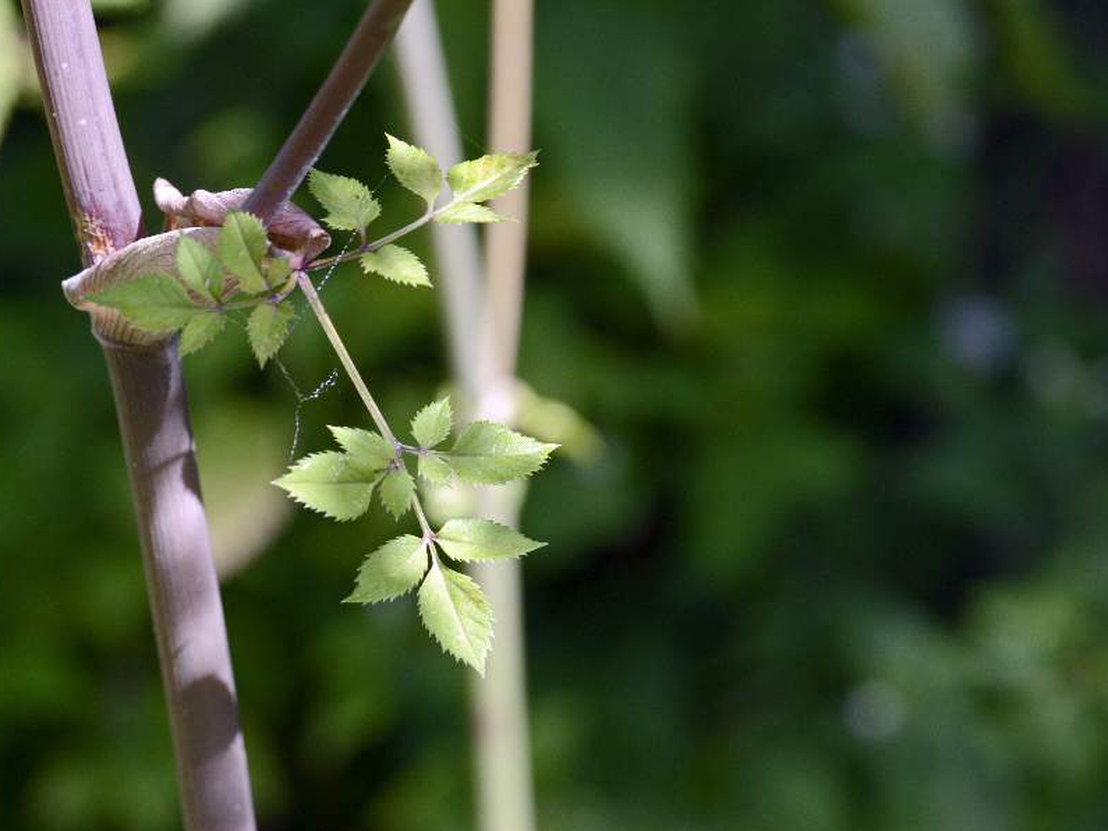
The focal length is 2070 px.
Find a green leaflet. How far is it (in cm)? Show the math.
Pixel: (456, 615)
Edges: (431, 566), (482, 672)
Apparent size = sqrt((482 - 431)^2 + (672 - 566)^2) = 118 px
True size ≈ 2.5 cm
Depth = focal length * true size / apparent size = 2070 * 2.5 / 118 = 43.9 cm
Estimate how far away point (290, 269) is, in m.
0.434
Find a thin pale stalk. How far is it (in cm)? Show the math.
Pixel: (358, 385)
Edges: (303, 273), (431, 536)
Apparent size = sqrt((431 - 303)^2 + (536 - 273)^2) = 292 px
True size ≈ 6.1 cm
Depth = focal length * true size / apparent size = 2070 * 6.1 / 292 = 43.2 cm
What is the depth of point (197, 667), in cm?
46.0
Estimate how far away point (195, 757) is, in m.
0.466
